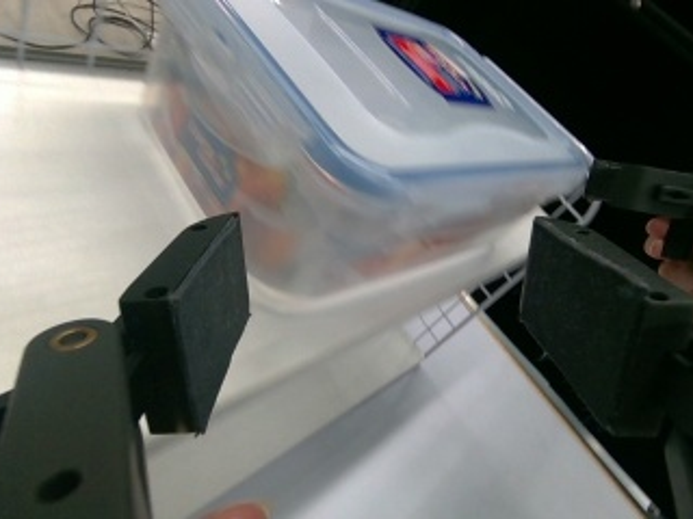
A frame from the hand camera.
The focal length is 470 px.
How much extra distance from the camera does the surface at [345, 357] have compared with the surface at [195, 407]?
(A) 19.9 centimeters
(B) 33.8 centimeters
B
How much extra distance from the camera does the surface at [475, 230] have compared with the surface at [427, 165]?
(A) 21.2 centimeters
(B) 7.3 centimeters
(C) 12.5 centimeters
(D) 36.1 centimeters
B
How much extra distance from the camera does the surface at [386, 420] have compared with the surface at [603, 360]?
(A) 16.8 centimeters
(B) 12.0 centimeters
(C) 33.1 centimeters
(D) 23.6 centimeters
C
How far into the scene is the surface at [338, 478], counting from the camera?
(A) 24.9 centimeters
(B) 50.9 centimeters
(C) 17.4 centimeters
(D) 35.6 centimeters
D
